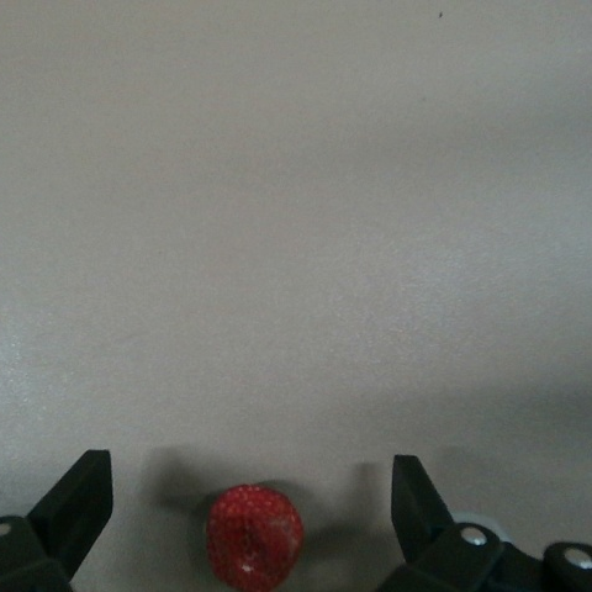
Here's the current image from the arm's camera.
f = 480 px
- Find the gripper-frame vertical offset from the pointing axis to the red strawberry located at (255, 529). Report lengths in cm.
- Down 0.5 centimeters.
